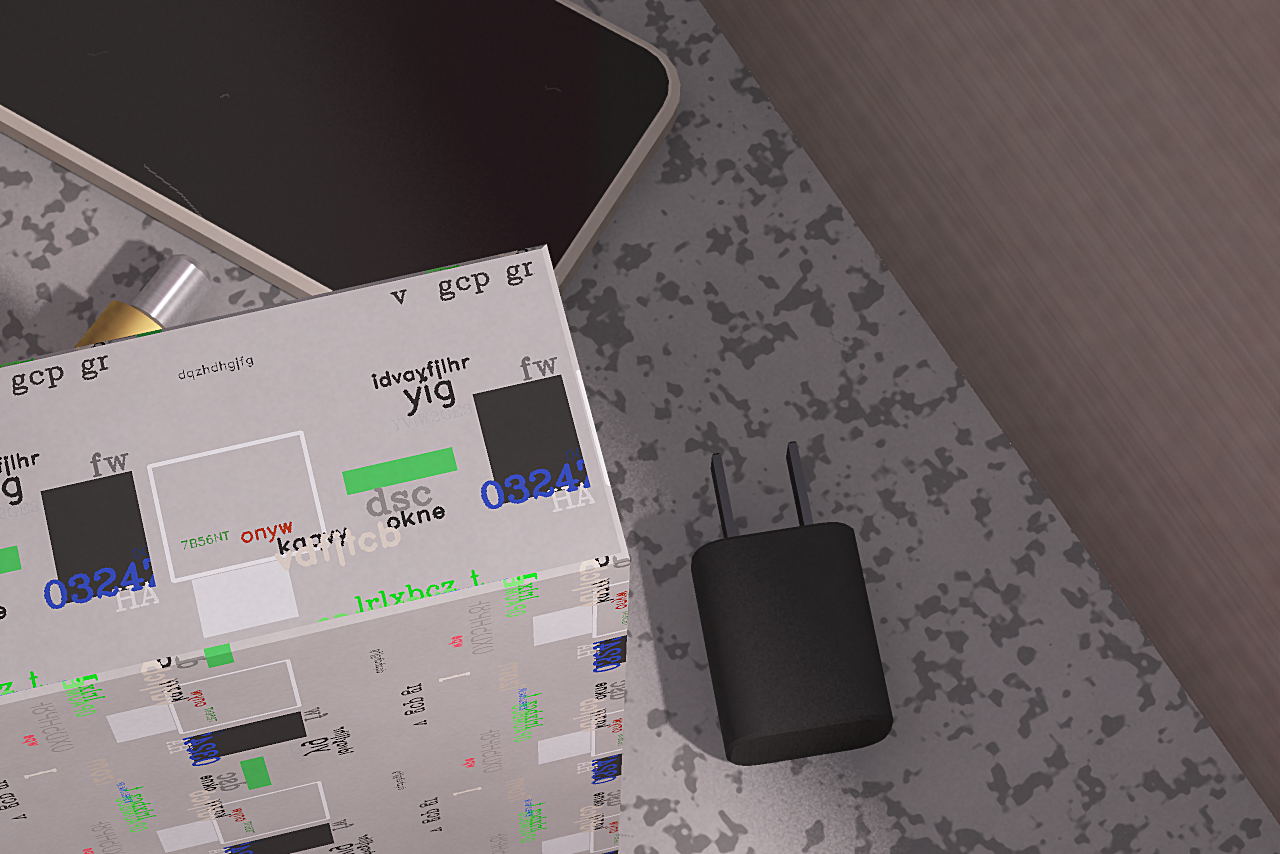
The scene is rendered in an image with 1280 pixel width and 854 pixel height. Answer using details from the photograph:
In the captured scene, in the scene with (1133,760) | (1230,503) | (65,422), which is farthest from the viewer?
(1133,760)

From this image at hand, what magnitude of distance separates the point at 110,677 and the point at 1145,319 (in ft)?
0.582

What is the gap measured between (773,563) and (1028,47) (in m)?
0.107

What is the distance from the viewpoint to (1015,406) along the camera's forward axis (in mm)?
564

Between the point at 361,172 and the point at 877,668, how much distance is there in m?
0.124

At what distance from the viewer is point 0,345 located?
0.580 meters

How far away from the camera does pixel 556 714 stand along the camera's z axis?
17.16 inches

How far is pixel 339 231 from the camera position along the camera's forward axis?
579 millimetres

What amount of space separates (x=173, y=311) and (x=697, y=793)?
0.119m

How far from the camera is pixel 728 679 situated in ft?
1.782

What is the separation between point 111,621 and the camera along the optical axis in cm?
38.3

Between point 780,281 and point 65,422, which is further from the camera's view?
point 780,281

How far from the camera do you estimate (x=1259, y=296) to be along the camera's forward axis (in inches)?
17.76

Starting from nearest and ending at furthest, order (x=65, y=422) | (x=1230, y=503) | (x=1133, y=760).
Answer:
(x=65, y=422), (x=1230, y=503), (x=1133, y=760)

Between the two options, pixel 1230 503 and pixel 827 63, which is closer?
pixel 1230 503

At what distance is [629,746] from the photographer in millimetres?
555

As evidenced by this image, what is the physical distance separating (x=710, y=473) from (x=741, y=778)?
2.09 inches

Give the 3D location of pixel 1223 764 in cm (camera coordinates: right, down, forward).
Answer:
(9.5, 5.5, 55.6)

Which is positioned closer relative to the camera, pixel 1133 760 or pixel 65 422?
pixel 65 422

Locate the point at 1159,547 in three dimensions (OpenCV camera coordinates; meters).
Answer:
(0.081, 0.019, 0.536)

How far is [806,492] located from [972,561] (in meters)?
0.032

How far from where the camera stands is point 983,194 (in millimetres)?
526

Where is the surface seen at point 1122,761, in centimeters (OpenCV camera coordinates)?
(7.8, 5.4, 55.6)
